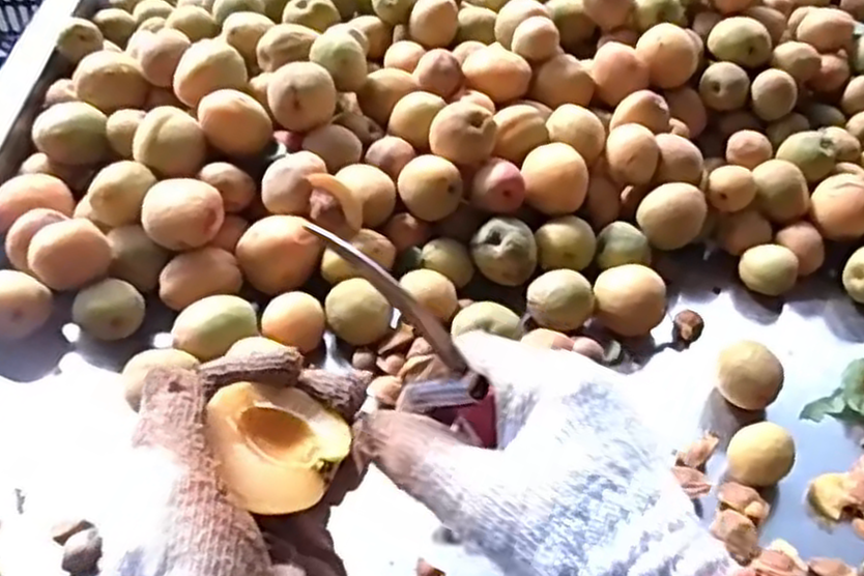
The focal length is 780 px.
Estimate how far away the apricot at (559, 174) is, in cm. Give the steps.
Endpoints: (555, 142), (555, 216)
Physical span: about 5.2 cm
Span in the image = 216 - 142 = 74 px
Distance from the camera = focal length * physical span / span in the image = 780 * 5.2 / 74 = 54.8 cm
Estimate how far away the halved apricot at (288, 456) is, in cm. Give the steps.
Endpoints: (210, 439), (351, 439)
Physical span: about 5.1 cm
Span in the image = 351 - 210 = 141 px
Distance from the camera = focal length * physical span / span in the image = 780 * 5.1 / 141 = 28.2 cm
